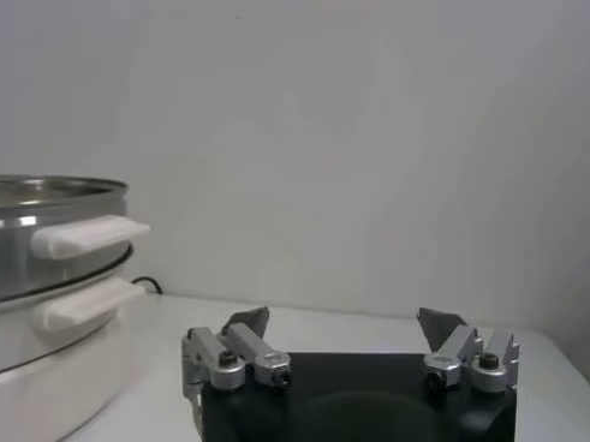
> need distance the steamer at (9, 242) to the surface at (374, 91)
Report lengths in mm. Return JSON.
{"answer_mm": 479}
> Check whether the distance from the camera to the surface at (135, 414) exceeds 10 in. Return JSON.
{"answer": true}
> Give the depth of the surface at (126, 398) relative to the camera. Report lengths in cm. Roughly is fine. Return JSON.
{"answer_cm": 43}
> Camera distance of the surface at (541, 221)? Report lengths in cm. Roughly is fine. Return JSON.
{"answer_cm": 55}
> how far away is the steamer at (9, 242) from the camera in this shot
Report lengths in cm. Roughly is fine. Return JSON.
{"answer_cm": 31}
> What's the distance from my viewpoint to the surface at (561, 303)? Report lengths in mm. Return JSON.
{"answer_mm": 567}
